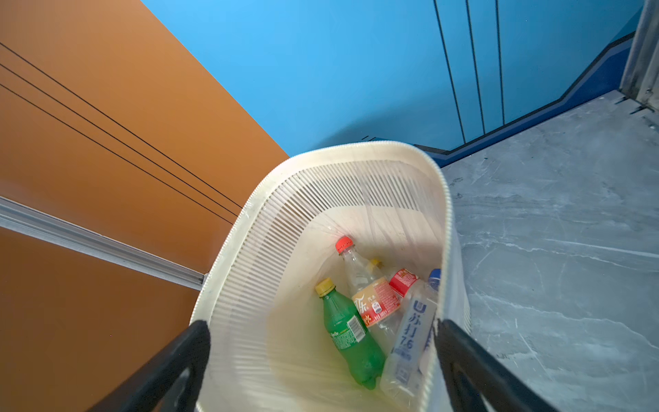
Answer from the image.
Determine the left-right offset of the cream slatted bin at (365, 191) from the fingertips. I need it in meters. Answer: It's 0.058 m right.
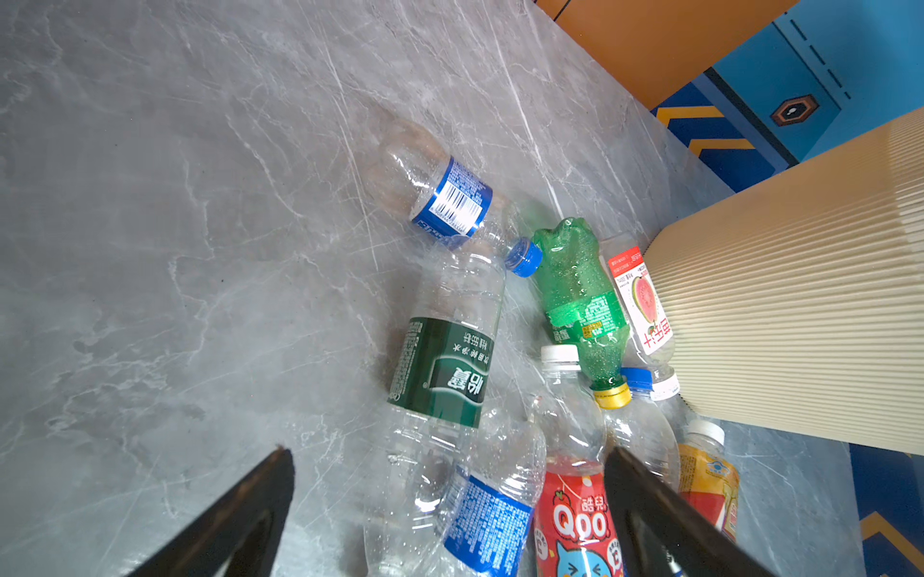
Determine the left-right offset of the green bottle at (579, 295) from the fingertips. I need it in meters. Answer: It's 0.112 m right.
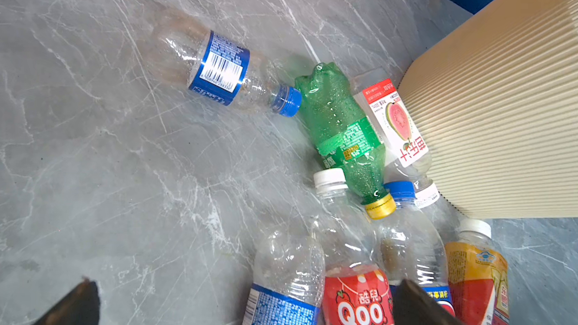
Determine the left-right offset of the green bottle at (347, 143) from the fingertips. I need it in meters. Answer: It's 0.102 m right.
